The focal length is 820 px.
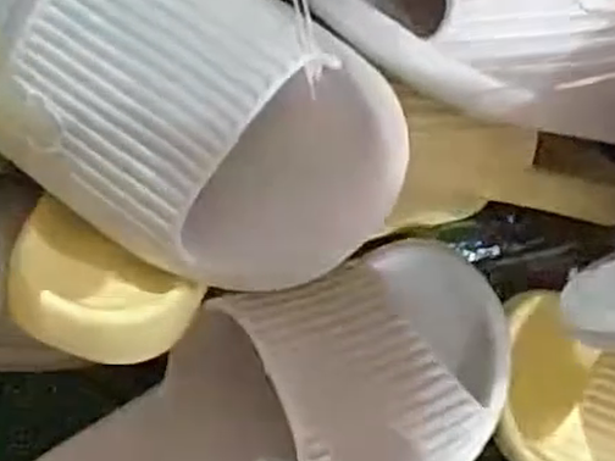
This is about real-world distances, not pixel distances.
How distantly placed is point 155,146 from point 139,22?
0.145ft

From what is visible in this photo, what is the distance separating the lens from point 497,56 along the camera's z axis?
0.334 metres

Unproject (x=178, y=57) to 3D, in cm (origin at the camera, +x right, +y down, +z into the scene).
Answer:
(-4.7, -6.1, 28.6)

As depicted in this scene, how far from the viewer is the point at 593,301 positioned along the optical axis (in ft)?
1.106

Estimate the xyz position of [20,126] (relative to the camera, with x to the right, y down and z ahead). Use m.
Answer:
(-0.109, -0.040, 0.297)

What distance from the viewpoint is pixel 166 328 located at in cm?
32.5

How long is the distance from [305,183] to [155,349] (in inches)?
3.60

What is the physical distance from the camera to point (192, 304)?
13.10 inches

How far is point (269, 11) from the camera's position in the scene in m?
0.292

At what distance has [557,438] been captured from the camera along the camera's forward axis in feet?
1.295

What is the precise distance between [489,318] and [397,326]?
5.7 centimetres

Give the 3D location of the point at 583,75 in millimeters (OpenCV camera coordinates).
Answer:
(109, -63, 355)

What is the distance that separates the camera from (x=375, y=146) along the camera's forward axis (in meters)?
0.300

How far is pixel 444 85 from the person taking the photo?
1.084 ft

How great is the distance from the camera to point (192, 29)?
287 mm

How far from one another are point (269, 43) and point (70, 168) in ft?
0.288

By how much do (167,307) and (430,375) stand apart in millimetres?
126

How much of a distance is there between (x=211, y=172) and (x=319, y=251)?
4.9 centimetres
